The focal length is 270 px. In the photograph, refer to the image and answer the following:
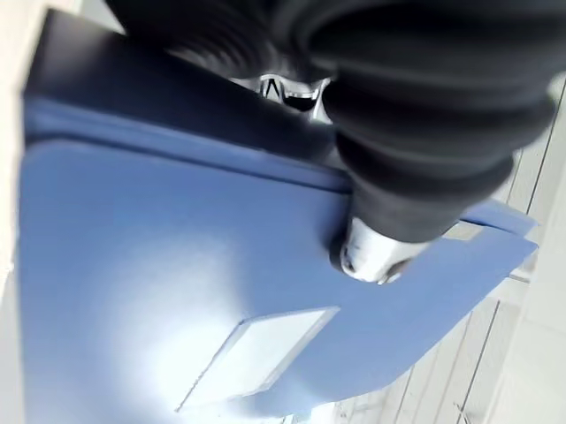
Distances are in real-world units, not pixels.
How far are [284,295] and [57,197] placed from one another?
0.255 ft

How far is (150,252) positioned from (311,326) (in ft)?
0.283

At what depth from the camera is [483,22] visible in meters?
0.035

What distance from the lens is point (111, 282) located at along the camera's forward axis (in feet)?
0.252

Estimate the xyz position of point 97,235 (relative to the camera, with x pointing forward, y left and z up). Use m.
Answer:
(0.067, 0.048, -0.004)

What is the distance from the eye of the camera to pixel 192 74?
0.075 m

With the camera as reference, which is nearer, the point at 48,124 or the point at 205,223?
the point at 48,124

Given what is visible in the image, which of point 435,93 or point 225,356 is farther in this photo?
point 225,356

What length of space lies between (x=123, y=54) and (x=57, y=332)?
8.4cm

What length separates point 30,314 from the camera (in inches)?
2.94

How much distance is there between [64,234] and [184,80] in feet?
0.160

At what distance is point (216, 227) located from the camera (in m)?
0.076

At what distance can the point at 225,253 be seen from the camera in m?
0.084

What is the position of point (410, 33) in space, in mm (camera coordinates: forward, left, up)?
(40, -18, 28)

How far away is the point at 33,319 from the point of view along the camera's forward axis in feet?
0.250

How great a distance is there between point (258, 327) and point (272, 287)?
2.5 cm

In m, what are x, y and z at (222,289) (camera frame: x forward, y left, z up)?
(0.093, 0.023, -0.025)

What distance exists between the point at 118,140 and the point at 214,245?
0.121ft

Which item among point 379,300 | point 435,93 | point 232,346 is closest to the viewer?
point 435,93

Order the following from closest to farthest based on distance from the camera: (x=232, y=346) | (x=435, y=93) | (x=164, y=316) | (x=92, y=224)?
(x=435, y=93)
(x=92, y=224)
(x=164, y=316)
(x=232, y=346)

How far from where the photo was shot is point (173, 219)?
7.0 centimetres

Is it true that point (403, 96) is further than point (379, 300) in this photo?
No

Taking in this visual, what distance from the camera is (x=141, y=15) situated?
62mm
